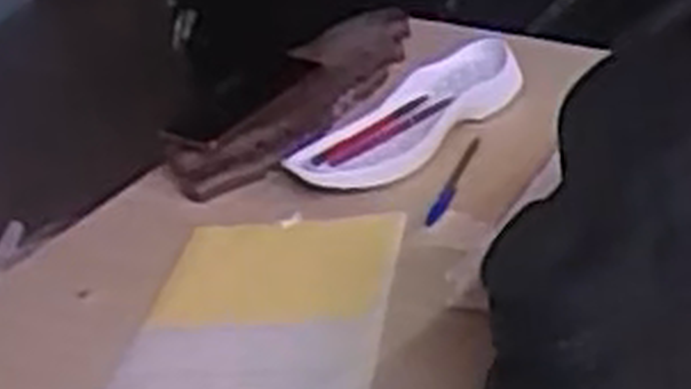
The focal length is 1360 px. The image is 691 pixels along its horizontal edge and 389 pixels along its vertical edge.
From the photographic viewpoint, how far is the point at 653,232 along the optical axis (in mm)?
775

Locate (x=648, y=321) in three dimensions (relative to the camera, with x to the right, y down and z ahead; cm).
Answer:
(17.7, 7.5, 78.1)

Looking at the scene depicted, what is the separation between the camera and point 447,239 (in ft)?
3.865

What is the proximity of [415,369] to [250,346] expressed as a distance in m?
0.161

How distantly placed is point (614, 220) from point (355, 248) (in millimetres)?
439

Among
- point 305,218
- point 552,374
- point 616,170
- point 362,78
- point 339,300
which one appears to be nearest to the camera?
point 552,374

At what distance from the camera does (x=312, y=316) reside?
113.1cm

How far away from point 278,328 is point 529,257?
433 mm

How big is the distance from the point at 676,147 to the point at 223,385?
0.449 m

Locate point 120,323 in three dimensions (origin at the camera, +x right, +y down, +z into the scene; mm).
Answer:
(-196, 114, 1228)

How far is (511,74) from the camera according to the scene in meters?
1.372

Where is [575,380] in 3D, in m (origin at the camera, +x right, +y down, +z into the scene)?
(0.122, 0.099, 0.714)

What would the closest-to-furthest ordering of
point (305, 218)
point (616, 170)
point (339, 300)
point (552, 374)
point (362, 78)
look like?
point (552, 374), point (616, 170), point (339, 300), point (305, 218), point (362, 78)

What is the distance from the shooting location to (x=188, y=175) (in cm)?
134.9

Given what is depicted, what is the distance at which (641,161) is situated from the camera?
0.809 metres

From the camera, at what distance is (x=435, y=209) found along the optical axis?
4.024 ft

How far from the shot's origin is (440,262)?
3.766ft

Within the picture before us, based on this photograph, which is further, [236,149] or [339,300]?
[236,149]

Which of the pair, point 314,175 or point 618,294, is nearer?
point 618,294

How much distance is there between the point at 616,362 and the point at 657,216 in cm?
9.3

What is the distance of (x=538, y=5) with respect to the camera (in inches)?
74.06

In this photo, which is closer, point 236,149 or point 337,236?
point 337,236

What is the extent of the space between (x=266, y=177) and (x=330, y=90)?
131 mm
